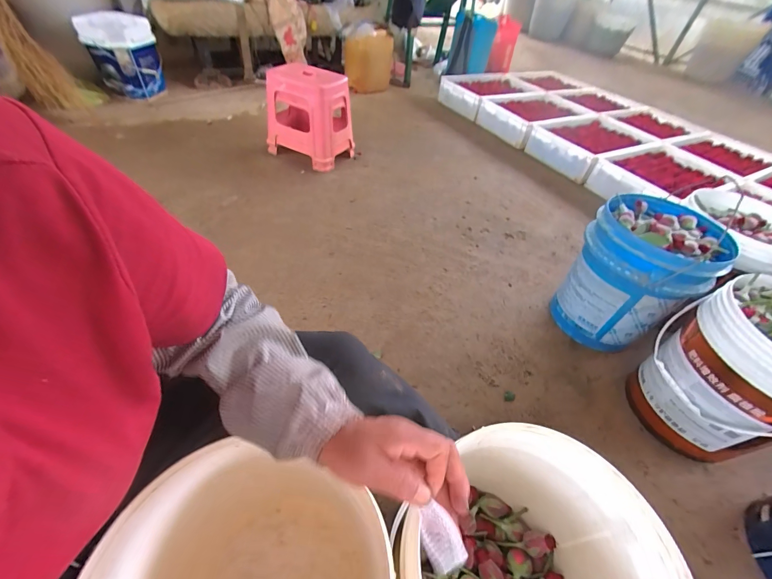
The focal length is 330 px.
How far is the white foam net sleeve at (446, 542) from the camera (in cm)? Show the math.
Edge pixels: (425, 504), (456, 570)
Real size ≈ 5.9 cm
Apparent size = √((456 − 425)² + (570 − 504)²) = 73 px
Distance = focal length × real size / apparent size = 330 × 5.9 / 73 = 26.7 cm
